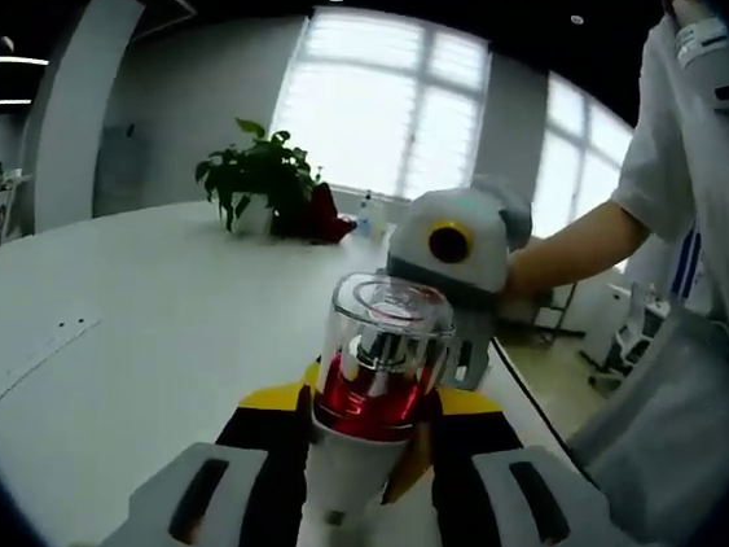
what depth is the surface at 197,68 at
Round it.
~70 in
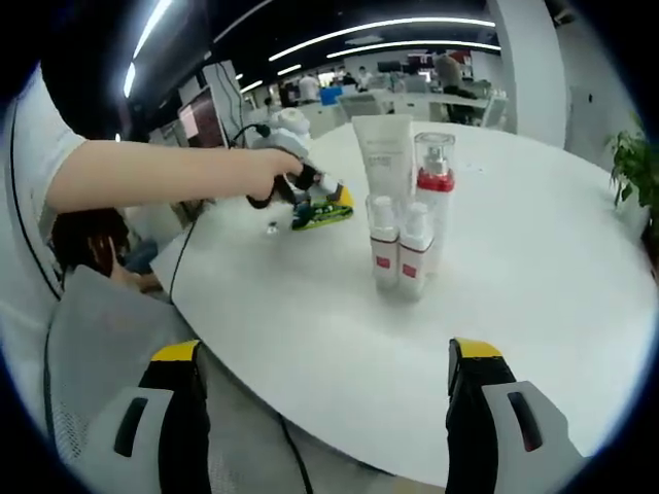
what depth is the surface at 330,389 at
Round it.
~7 in
